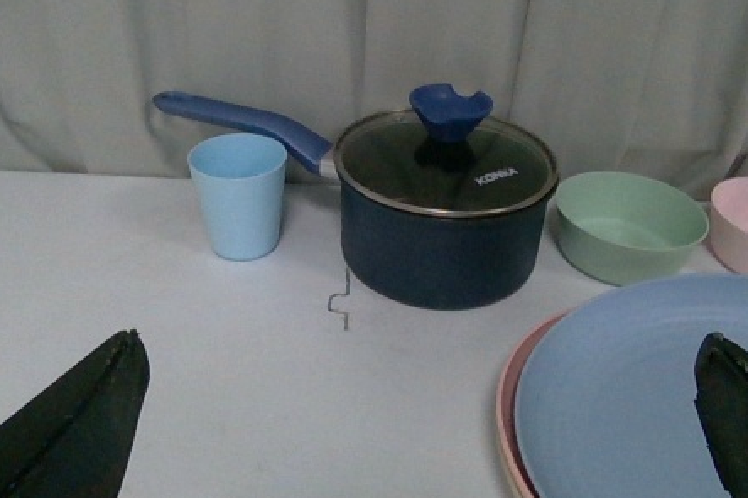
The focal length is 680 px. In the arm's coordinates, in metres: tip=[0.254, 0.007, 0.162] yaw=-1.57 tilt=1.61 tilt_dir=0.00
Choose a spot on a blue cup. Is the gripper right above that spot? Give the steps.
Blue cup: pixel (235, 210)
Going straight down, the gripper lands: below the picture
Gap right in the picture ≈ -0.084 m
Gap up in the picture ≈ 0.371 m
Picture right, in the arm's axes = (cos(yaw), sin(yaw)) = (cos(-1.57), sin(-1.57)) = (0.001, -1.000)
Picture up, in the arm's axes = (-sin(yaw), cos(yaw)) = (1.000, 0.001)
Move = gap right · picture right + gap up · picture up = -0.084 · (0.001, -1.000) + 0.371 · (1.000, 0.001) = (0.371, 0.084) m
Goal = tip + move = (0.254, 0.007) + (0.371, 0.084) = (0.625, 0.091) m
Length of the move = √(0.371² + 0.084²) = 0.380 m
Lined up (within 0.02 m)? 0.380 ≥ 0.02, so no
